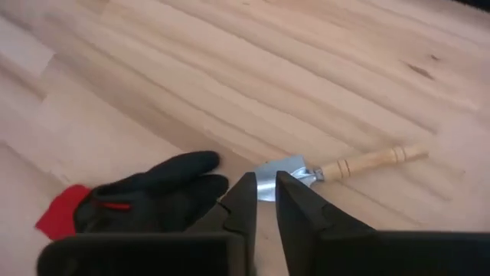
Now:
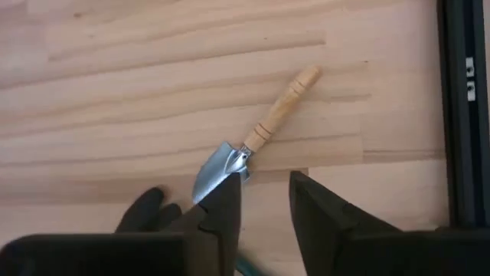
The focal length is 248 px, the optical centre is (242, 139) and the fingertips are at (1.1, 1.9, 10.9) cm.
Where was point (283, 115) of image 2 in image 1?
[368, 167]
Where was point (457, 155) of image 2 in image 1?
out of view
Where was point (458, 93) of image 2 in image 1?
out of view
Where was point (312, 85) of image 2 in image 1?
[410, 161]
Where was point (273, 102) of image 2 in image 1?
[365, 151]
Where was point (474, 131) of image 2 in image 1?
out of view
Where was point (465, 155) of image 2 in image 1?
out of view
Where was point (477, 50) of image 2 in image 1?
out of view
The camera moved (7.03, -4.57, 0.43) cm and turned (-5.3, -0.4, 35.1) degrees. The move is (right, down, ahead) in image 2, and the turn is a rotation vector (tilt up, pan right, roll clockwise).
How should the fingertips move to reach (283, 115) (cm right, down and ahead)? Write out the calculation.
Same point in image 1: (368, 167)
Lens distortion: small
Without the rotation = (368, 167) rotated by (5.3, 0.4, -35.1) degrees = (357, 67)
Parallax in x = 357 - 283 = 74 px
Pixels from centre = 357 - 242 = 115 px
Depth = (focal length · move right - pixels from centre · move ahead) / parallax = (248 · 7.03 - 115 · 0.43) / 74 = (1743.44 - 49.45) / 74 = 1693.99 / 74 = 22.9 cm
Right of the camera = (x - centre x) · depth / focal length = (283 - 242) · 22.9 / 248 = 3.8 cm
Down from the camera = (y - centre y) · depth / focal length = (115 - 139) · 22.9 / 248 = -2.2 cm
From the fingertips = (right, down, depth) - fingertips = (3.8, -2.2, 22.9) - (1.1, 1.9, 10.9) = (2.7, -4.1, 12.0) cm
Between the fingers? no
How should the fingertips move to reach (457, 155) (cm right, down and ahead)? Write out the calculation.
Same point in image 1: out of view, so can't triangulate
Estimated depth ≈ 19.9 cm
Right of the camera ≈ 17.5 cm
Down from the camera ≈ 1.3 cm
From the fingertips = (right, down, depth) - fingertips = (17.5, 1.3, 19.9) - (1.1, 1.9, 10.9) = (16.4, -0.6, 9.0) cm
Between the fingers? no
